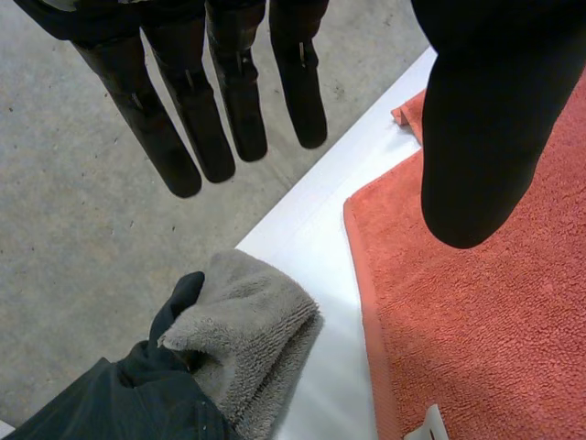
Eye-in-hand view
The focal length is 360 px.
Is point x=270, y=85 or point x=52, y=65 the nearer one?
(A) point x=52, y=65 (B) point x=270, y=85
A
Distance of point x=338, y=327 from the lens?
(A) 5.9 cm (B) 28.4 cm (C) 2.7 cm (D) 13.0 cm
B
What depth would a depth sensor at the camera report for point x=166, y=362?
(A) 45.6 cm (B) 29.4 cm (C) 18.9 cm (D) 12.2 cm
B
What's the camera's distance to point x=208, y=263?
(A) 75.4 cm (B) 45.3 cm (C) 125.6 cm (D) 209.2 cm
B
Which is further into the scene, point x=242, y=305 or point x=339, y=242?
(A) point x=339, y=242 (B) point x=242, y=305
A
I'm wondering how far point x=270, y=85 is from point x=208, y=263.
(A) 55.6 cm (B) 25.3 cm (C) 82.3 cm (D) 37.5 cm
D
